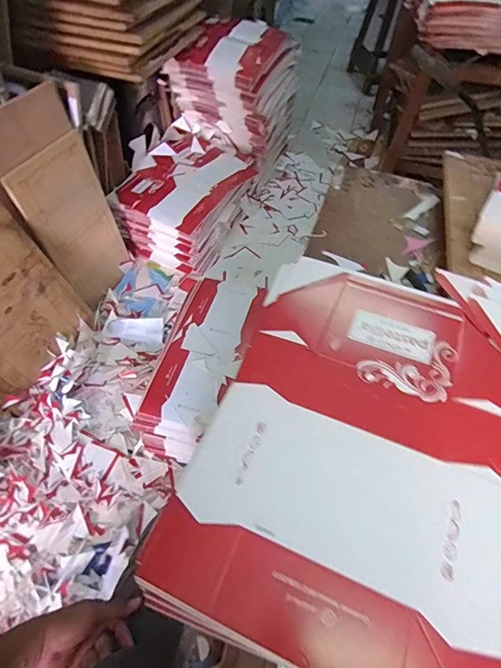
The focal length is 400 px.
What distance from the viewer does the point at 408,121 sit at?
176.4 centimetres

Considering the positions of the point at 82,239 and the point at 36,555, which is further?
the point at 82,239

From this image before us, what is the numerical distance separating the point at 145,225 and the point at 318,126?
5.030ft

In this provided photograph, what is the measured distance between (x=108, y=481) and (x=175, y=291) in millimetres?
755

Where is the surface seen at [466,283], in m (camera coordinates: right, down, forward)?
(0.267, -0.062, 0.500)

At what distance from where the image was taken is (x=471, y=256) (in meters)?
0.622

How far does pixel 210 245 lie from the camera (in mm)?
1663

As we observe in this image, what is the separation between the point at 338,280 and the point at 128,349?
1.089 m

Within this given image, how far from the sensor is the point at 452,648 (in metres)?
0.290

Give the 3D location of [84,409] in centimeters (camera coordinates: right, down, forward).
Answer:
(-50.9, 23.2, 124.1)

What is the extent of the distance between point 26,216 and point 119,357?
52.1cm

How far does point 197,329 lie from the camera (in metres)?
1.241

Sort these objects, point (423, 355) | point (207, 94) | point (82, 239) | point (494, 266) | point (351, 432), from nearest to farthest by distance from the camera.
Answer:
1. point (351, 432)
2. point (423, 355)
3. point (494, 266)
4. point (82, 239)
5. point (207, 94)

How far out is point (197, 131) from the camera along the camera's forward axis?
5.917 ft

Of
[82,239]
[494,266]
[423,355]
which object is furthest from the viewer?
[82,239]

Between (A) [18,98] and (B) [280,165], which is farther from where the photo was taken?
(B) [280,165]

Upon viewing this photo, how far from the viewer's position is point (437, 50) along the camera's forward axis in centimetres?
152.9

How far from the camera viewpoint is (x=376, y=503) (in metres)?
0.348

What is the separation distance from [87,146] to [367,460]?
4.526 ft

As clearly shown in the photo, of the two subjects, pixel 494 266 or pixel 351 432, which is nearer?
pixel 351 432

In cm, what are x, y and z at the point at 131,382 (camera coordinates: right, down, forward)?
(-38.6, 15.6, 131.3)

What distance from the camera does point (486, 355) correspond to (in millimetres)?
436

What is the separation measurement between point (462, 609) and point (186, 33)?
1.884 metres
